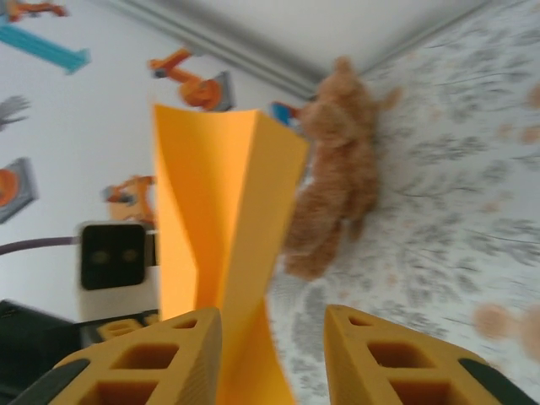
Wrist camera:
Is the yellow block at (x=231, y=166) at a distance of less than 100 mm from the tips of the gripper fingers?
yes
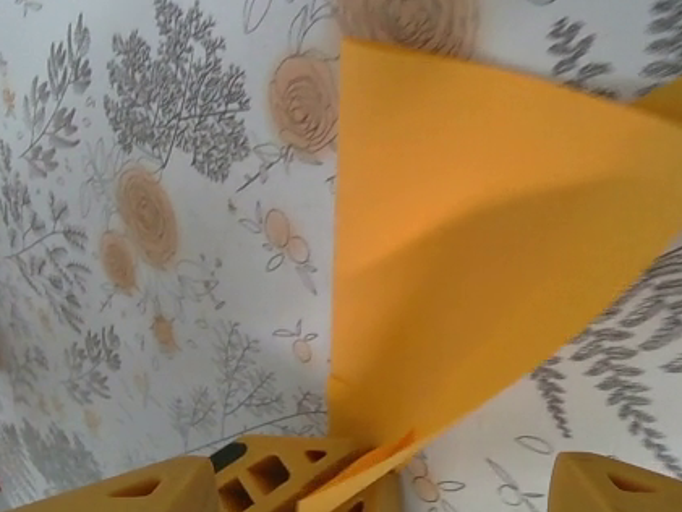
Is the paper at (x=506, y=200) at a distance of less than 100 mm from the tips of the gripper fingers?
yes
